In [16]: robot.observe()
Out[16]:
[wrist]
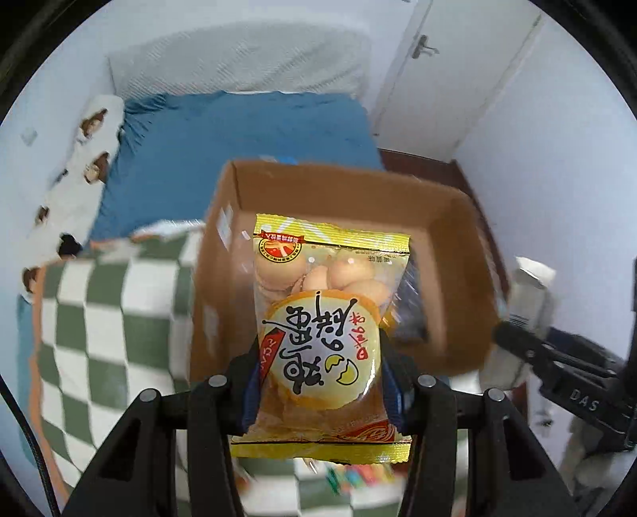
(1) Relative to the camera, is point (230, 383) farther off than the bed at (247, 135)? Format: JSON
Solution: {"value": false}
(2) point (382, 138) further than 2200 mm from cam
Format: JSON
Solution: {"value": false}
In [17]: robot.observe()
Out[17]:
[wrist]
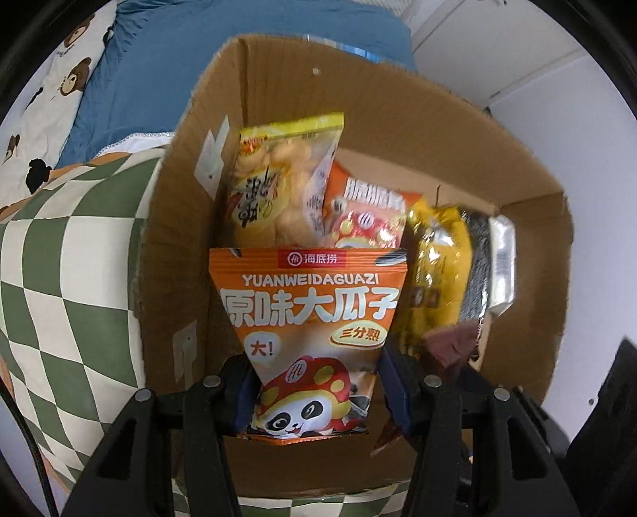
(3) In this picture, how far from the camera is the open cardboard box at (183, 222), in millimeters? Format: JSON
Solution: {"value_mm": 103}
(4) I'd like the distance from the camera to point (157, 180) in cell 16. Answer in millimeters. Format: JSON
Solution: {"value_mm": 687}
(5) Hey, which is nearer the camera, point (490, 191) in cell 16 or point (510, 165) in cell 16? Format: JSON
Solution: {"value": "point (510, 165) in cell 16"}
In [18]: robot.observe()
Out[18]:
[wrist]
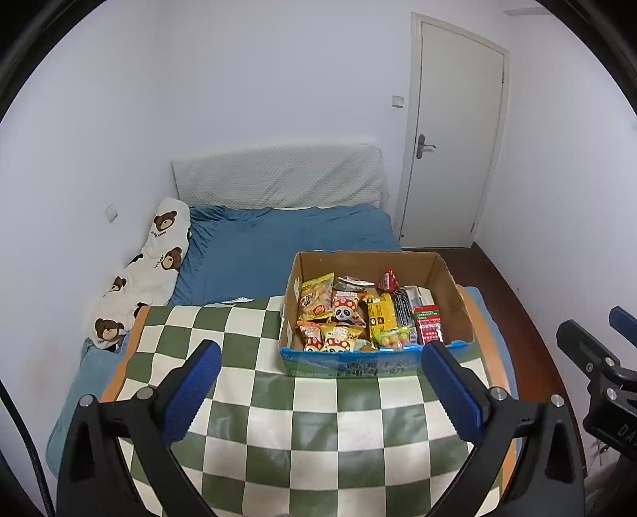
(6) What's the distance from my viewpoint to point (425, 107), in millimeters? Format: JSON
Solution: {"value_mm": 1222}
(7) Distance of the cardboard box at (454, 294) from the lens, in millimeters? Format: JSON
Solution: {"value_mm": 407}
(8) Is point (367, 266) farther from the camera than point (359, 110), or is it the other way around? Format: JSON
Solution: {"value": "point (359, 110)"}
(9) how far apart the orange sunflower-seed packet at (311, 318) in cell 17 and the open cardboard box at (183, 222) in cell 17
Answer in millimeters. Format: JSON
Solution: {"value_mm": 76}
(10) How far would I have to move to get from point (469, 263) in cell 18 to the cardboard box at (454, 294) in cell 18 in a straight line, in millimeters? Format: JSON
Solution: {"value_mm": 1734}
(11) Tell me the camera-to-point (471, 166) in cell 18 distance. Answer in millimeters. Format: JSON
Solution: {"value_mm": 1489}
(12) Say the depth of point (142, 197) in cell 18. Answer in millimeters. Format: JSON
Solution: {"value_mm": 1036}
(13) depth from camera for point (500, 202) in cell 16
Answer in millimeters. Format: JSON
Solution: {"value_mm": 1311}
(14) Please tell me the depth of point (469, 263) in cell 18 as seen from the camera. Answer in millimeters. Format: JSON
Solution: {"value_mm": 1812}
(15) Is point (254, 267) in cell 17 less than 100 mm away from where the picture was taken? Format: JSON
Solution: {"value": true}
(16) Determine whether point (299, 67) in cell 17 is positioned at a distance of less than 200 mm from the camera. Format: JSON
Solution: {"value": true}
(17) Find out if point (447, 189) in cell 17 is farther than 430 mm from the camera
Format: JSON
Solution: {"value": false}
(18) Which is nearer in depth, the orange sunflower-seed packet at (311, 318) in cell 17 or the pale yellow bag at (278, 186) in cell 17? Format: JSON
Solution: {"value": "orange sunflower-seed packet"}
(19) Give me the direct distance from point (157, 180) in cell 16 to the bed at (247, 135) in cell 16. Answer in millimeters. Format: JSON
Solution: {"value_mm": 385}
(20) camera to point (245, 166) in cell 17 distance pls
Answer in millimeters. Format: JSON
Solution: {"value_mm": 147}
